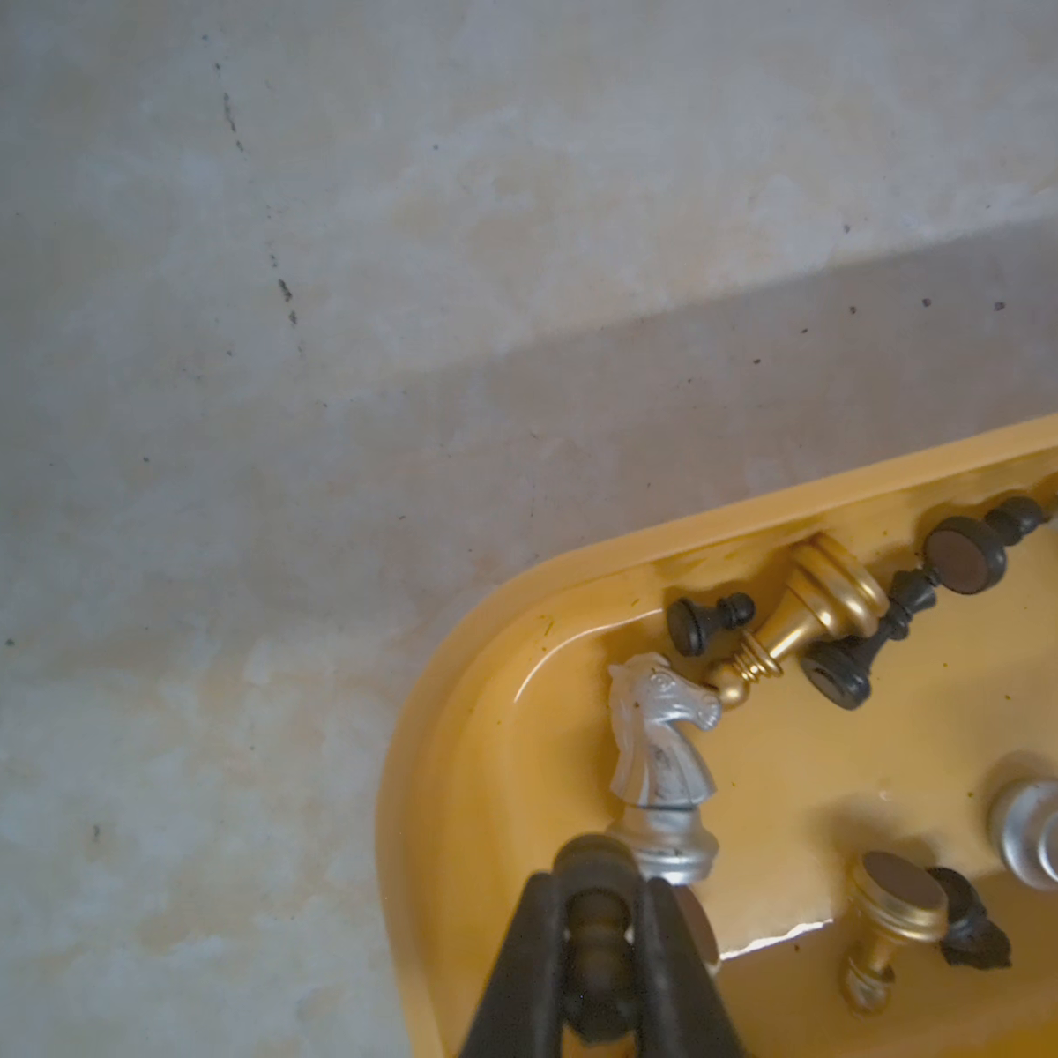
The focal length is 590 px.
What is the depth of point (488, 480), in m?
0.171
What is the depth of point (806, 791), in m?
0.168
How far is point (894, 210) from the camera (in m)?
0.179
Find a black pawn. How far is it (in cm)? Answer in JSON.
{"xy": [694, 622], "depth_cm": 15.8}
